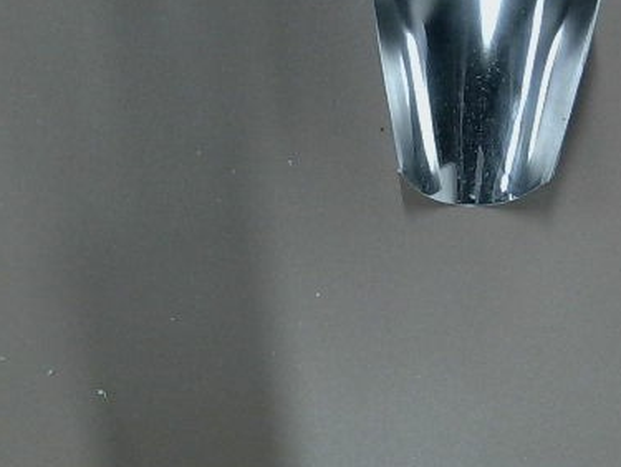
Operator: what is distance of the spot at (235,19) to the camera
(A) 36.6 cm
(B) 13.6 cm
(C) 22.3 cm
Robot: A
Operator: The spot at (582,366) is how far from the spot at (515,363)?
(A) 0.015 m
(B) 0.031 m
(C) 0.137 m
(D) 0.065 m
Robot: B
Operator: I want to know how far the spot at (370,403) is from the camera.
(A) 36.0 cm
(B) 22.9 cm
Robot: A
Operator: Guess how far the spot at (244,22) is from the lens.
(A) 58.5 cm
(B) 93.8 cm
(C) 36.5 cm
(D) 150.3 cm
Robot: C
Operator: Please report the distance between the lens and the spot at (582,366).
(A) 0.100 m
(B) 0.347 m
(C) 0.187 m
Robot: B
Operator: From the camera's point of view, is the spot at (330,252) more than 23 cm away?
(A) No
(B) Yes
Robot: B
